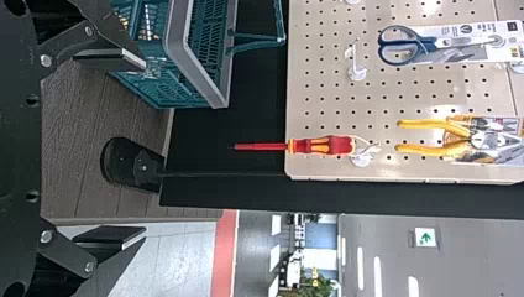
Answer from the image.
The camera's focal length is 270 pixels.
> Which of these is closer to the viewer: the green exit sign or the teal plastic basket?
Should be the teal plastic basket.
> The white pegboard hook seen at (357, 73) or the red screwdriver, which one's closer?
That's the red screwdriver.
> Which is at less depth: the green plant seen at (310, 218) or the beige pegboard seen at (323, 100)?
The beige pegboard, it seems.
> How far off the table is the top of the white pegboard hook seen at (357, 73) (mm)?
Its top is 418 millimetres up.
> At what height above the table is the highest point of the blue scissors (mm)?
It reaches 550 millimetres.
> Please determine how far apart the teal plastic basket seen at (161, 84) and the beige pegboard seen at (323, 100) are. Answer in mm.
Roughly 302 millimetres.
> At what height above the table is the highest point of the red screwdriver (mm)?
It reaches 388 millimetres.
